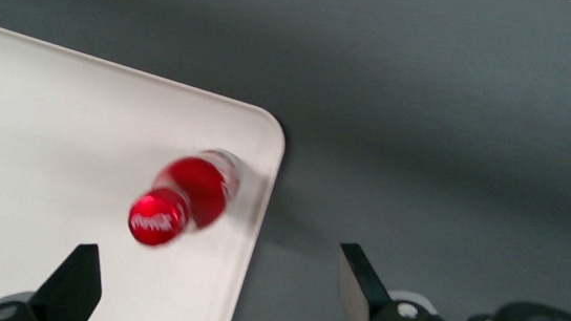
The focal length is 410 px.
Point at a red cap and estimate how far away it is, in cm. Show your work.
Location: (159, 216)
Opposite edges: (133, 233), (185, 198)
Size in the image = √((185 - 133)² + (233 - 198)²) = 63 px
True size ≈ 3.2 cm
Depth = focal length × true size / size in the image = 410 × 3.2 / 63 = 20.8 cm
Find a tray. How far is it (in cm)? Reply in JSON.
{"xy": [33, 138], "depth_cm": 39.7}
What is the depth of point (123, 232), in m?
0.39
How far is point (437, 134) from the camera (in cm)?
37.3
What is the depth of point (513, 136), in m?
0.37
